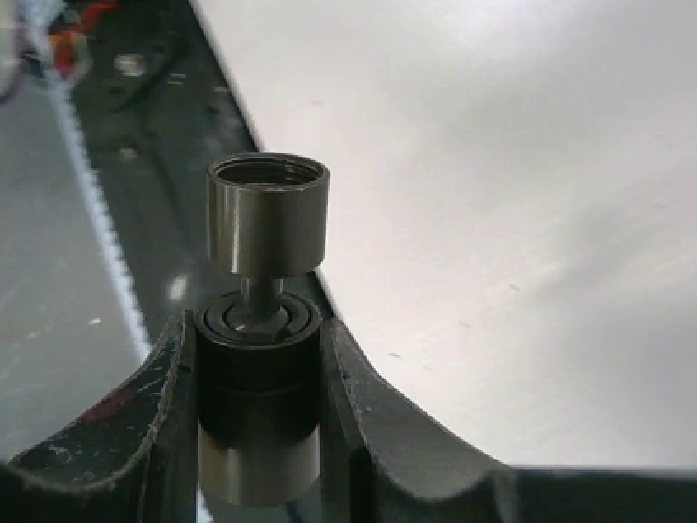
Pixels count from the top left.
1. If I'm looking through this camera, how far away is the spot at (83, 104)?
Somewhere near 15.9 in.
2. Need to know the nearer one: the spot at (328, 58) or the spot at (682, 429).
The spot at (682, 429) is the nearer one.
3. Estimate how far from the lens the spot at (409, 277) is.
Maybe 11.5 in.
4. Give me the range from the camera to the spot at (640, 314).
About 9.7 in.
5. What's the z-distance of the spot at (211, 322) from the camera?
Roughly 5.2 in.
